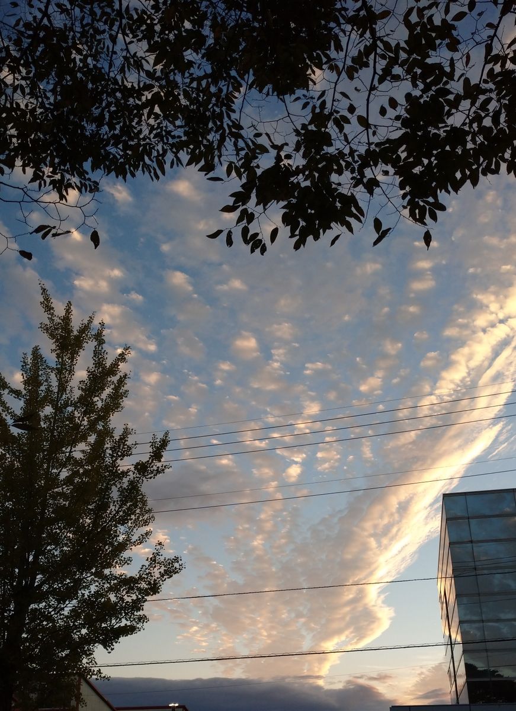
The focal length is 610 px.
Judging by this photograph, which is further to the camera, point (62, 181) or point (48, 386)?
point (48, 386)

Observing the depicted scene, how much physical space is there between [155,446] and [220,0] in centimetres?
954

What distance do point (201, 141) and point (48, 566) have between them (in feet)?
29.5

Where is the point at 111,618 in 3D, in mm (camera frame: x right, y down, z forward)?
(-2915, 5224, 12008)

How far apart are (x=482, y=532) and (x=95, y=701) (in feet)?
68.9

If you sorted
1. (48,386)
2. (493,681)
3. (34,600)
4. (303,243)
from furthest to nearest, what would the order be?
(493,681)
(48,386)
(34,600)
(303,243)

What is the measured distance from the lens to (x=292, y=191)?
527cm

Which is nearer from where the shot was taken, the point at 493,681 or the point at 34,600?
the point at 34,600

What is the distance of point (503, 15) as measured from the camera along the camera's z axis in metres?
5.11

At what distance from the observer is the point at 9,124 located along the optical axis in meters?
5.73

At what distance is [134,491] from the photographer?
1296 centimetres

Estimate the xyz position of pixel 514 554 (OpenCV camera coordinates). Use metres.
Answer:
(12.85, 9.99, 30.33)

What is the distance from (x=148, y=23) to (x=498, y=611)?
30.9 metres

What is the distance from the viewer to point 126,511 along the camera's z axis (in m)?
12.8

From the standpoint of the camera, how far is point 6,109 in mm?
5555

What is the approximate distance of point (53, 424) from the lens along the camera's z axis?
13.3m

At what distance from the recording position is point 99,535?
12.3 meters

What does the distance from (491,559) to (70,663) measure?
82.1ft

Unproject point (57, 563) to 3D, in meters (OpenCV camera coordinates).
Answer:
(-3.91, 4.07, 11.82)

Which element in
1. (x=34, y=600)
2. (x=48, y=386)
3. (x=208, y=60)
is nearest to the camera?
(x=208, y=60)

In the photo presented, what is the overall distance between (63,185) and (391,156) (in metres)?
3.54

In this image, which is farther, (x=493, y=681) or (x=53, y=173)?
(x=493, y=681)

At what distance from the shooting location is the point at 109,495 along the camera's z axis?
12898 millimetres
